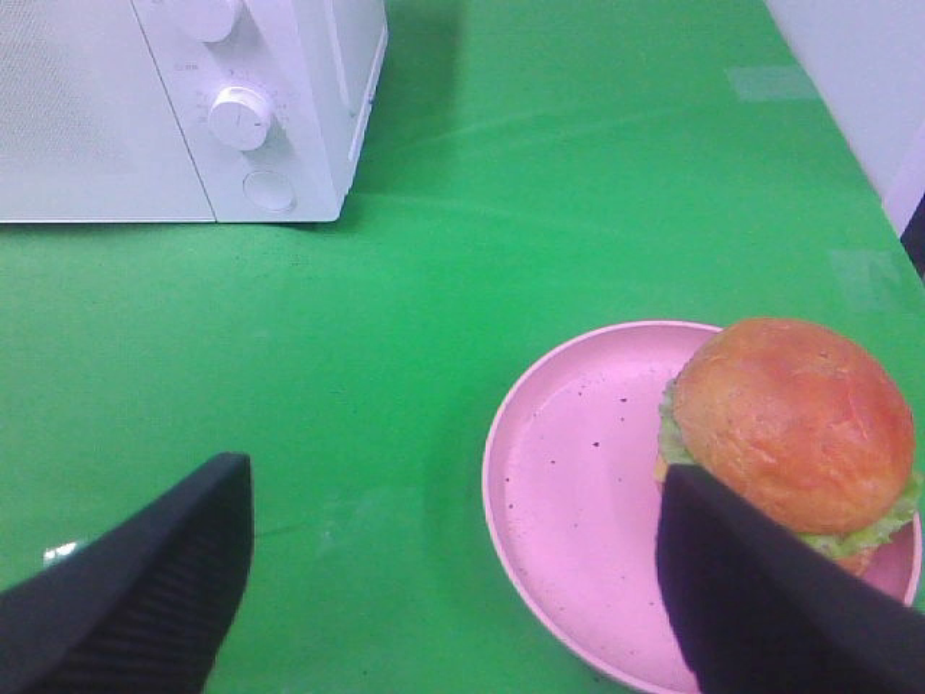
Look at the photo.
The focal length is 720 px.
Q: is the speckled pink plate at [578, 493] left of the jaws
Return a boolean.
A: false
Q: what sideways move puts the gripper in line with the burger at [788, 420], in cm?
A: Roughly 14.2 cm to the right.
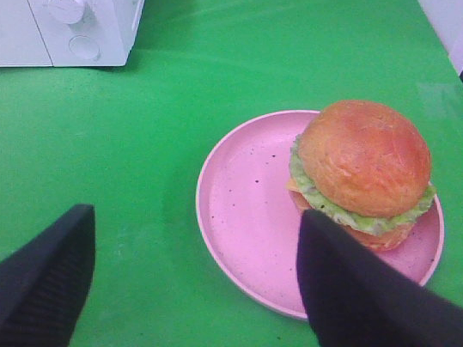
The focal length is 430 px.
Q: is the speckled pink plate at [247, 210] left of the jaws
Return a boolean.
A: false
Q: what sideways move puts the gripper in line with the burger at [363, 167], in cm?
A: Roughly 12.5 cm to the right.
